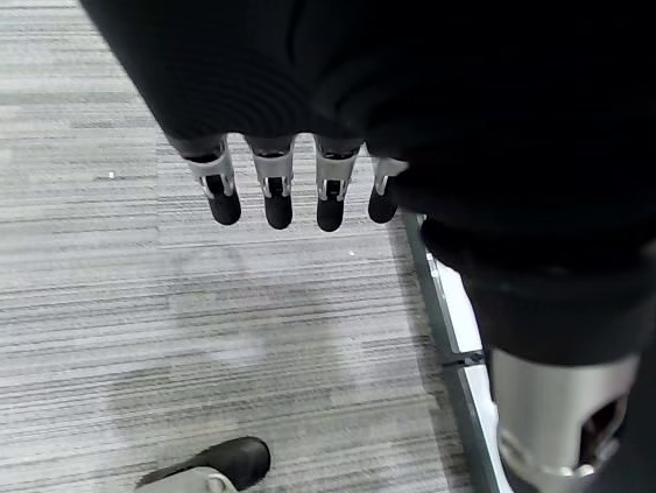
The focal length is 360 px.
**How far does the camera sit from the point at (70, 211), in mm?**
633

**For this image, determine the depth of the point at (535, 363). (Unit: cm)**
6.2

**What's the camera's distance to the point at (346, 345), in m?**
0.608

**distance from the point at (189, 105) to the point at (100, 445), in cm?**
60.0

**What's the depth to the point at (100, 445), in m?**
0.494

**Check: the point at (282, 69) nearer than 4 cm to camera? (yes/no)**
no

